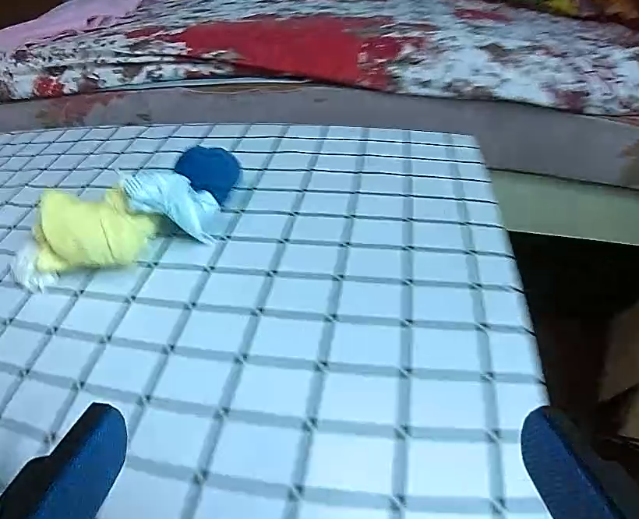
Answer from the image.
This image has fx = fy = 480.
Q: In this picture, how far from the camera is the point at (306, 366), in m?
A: 0.255 m.
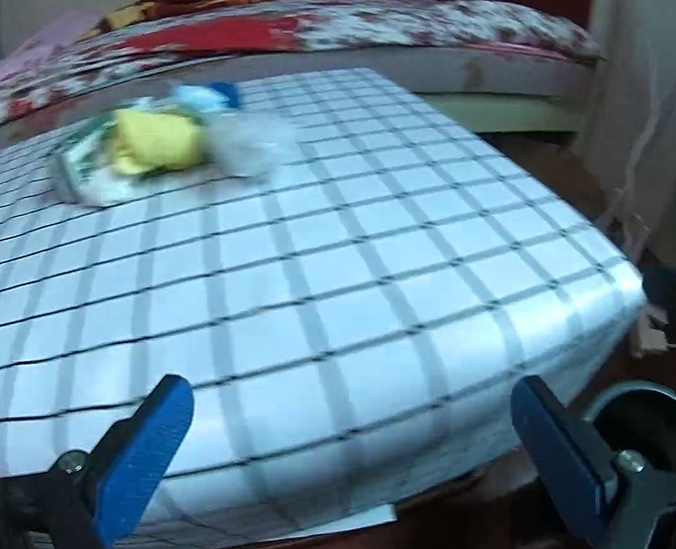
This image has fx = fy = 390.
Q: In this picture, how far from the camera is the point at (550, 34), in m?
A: 0.676 m.
